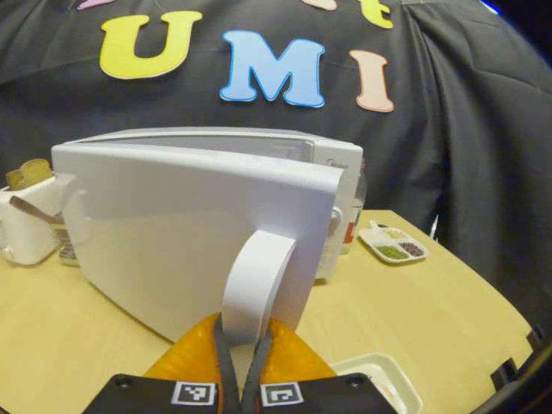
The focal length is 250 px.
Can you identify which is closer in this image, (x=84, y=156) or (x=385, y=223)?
(x=84, y=156)

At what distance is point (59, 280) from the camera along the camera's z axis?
0.975 feet

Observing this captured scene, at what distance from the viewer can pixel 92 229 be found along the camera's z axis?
215mm

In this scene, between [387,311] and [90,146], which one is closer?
[90,146]

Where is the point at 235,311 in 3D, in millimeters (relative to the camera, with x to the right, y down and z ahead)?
(-19, 59, 108)

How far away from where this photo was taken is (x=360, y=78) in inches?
30.42

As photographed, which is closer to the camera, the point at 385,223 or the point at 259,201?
the point at 259,201

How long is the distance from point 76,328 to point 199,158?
34.9 centimetres

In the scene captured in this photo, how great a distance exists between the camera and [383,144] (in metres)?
0.877

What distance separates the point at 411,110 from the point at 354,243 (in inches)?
28.75

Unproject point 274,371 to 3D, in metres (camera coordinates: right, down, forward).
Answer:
(0.003, 0.081, 0.083)

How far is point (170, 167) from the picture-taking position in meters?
0.139

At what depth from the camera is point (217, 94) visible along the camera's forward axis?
27.00 inches

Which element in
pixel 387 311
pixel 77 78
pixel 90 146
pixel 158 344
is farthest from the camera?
pixel 77 78

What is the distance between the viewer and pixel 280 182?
0.118 meters

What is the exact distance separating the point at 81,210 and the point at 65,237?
0.205m

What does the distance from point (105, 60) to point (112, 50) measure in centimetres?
5.1

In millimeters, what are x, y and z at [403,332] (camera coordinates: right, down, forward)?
(227, 235, 314)

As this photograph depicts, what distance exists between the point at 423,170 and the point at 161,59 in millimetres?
1130

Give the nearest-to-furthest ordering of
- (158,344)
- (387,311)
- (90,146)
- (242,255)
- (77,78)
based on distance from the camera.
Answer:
1. (242,255)
2. (90,146)
3. (158,344)
4. (387,311)
5. (77,78)

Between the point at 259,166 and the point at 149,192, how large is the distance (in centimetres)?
8.7

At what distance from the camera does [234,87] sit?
0.697 m

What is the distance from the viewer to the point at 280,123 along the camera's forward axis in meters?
0.779
